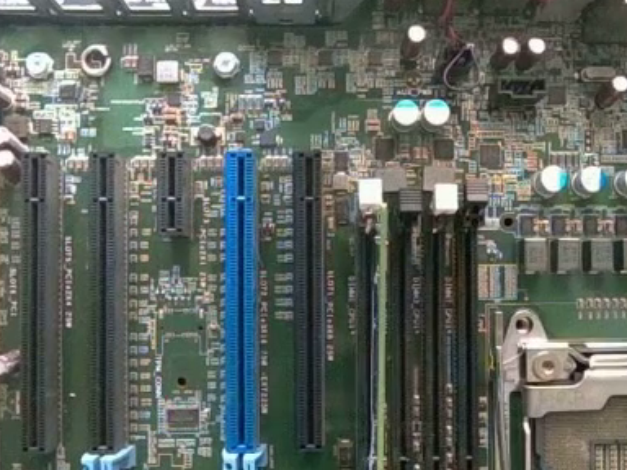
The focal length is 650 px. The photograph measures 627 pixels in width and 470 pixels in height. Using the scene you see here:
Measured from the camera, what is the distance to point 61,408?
200 mm

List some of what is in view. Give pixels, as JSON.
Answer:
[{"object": "ram", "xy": [381, 374]}]

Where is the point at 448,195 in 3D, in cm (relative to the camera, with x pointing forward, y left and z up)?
(18.7, -3.9, 1.1)

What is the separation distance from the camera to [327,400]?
199 mm

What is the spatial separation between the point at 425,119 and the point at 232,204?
65 millimetres

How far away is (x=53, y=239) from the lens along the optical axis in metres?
0.203

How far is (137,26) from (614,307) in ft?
0.584

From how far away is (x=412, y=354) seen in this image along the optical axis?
0.198 meters

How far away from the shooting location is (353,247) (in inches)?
8.05

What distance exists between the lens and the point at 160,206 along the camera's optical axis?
7.91 inches

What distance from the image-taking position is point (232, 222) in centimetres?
19.8

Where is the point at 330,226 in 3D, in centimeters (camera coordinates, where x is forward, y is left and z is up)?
(20.5, -0.6, 0.3)

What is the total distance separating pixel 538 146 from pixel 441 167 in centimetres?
3.2

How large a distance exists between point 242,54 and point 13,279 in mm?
101

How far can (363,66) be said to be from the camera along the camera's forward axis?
0.692ft
